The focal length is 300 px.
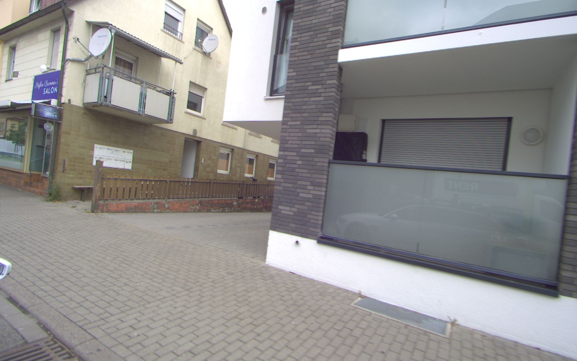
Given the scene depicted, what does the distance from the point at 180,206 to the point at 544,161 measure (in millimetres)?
9843

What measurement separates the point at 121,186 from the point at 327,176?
6.95 meters

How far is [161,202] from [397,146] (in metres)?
8.76

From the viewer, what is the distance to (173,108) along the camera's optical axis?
40.6ft

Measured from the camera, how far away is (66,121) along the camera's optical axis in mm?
9242

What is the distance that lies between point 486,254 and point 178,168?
11.9m

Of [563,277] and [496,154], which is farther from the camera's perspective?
[496,154]

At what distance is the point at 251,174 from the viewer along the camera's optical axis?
58.7 feet

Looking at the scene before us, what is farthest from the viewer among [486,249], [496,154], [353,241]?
[496,154]

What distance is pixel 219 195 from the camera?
12372 mm

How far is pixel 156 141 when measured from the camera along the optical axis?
39.0 ft

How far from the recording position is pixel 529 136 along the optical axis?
4.69m

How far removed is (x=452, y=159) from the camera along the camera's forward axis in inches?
213

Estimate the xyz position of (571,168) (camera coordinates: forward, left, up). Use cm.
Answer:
(341, -323, 22)

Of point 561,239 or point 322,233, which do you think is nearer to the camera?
point 561,239

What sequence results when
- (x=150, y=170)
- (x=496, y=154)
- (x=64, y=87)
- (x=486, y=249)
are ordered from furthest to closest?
(x=150, y=170), (x=64, y=87), (x=496, y=154), (x=486, y=249)

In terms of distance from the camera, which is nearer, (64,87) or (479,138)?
(479,138)

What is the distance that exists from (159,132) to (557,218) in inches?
482

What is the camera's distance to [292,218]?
484 cm

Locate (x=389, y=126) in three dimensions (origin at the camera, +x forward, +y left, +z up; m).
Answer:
(6.02, -2.02, 1.22)

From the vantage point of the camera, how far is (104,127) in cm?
1023

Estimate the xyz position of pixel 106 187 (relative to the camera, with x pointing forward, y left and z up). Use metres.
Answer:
(8.43, 5.22, 0.04)

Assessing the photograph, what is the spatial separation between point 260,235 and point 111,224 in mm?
3558
